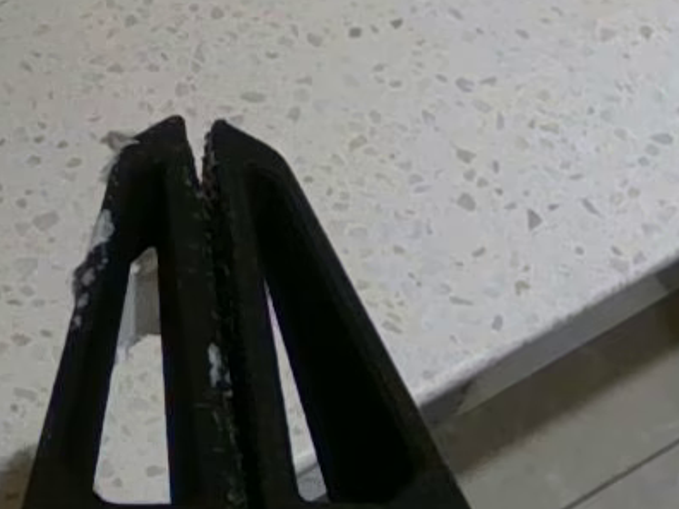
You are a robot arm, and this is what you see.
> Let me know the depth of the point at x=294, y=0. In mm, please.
293mm, roughly.
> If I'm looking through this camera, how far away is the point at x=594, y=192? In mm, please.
It's about 279mm away.
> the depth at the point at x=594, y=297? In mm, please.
Maybe 265mm.
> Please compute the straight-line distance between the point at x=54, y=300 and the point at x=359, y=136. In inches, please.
Somewhere around 3.3in.
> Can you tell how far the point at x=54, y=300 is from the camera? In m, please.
The depth is 0.240m.
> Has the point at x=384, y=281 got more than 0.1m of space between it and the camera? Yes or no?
Yes.
